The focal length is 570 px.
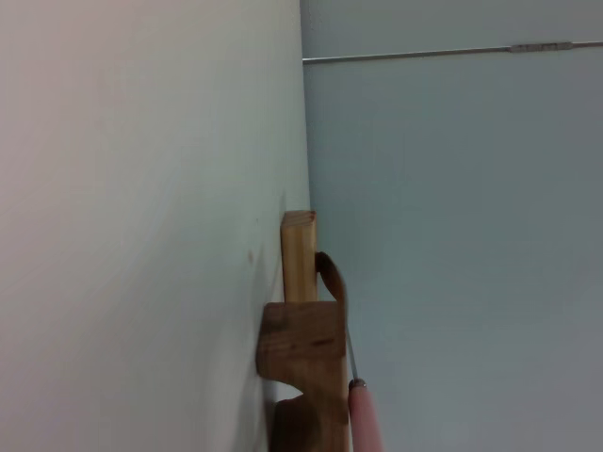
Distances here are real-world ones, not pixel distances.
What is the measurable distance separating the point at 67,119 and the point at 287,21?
11.61 inches

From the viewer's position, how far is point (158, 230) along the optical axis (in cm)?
10.0

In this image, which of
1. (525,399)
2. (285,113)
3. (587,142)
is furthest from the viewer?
(525,399)

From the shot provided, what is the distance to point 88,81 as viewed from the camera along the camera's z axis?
0.08m

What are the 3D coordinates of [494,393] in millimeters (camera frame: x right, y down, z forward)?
(185, 153, 537)

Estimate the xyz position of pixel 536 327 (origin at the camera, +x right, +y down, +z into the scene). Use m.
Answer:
(0.210, 0.086, 0.505)

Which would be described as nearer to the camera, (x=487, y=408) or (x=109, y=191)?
(x=109, y=191)

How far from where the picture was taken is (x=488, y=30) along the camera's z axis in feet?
1.40

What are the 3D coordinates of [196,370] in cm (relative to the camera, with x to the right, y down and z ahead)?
(-2.1, 3.0, 12.1)

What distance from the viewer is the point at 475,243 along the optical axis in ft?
1.58

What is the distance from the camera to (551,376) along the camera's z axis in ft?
1.72

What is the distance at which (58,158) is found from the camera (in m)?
0.07

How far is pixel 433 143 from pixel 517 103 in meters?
0.07

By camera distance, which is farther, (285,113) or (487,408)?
(487,408)

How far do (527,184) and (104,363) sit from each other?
0.44 m

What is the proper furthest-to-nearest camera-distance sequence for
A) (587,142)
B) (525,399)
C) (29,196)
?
1. (525,399)
2. (587,142)
3. (29,196)

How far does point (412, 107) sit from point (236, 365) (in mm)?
336

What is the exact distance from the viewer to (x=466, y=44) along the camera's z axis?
0.43 metres

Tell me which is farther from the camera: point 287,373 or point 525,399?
point 525,399

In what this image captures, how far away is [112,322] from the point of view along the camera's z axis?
0.08m

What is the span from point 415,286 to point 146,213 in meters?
0.43

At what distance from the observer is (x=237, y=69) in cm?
17.9

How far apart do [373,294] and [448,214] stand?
98 mm
